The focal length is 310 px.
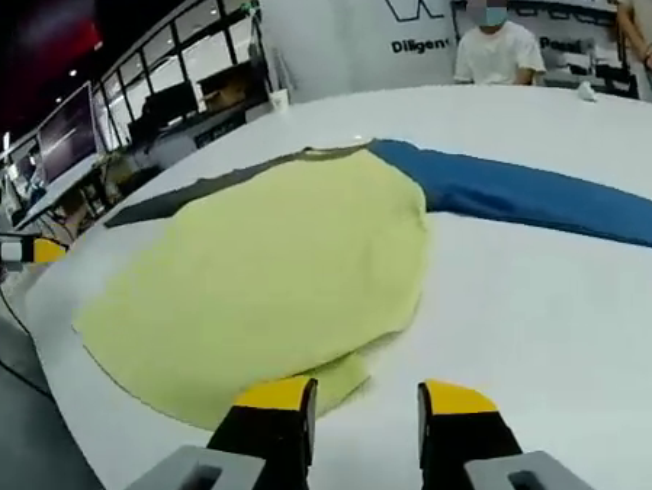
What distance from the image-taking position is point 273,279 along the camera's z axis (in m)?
0.25

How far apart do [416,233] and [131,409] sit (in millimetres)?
265

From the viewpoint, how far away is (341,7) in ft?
7.10

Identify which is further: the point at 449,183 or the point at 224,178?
the point at 224,178

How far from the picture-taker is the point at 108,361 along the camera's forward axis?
211mm

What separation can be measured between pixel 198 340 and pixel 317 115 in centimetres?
79.8

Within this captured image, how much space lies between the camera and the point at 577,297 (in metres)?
0.15

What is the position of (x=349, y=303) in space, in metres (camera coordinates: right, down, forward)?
(0.015, 0.039, 0.204)

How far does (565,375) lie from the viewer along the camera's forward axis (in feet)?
0.37

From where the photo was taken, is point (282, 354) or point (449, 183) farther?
point (449, 183)

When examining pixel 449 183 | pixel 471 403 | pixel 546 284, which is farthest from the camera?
pixel 449 183

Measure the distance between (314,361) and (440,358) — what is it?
0.07m

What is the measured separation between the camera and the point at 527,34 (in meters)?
1.00

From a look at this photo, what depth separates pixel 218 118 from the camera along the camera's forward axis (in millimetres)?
2265

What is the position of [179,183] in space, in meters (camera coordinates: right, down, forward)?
(-0.331, -0.135, 0.626)

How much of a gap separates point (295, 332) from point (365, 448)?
0.300 ft

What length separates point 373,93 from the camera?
1.01m

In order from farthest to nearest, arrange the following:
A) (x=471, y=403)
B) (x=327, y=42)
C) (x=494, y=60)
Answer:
1. (x=327, y=42)
2. (x=494, y=60)
3. (x=471, y=403)

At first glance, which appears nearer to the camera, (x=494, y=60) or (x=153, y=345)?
(x=153, y=345)

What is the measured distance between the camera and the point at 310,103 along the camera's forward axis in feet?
3.73

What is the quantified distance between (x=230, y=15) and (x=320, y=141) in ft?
12.93

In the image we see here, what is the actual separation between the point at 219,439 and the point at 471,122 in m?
0.59

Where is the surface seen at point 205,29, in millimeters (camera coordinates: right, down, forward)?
(-1765, -2960, 3288)
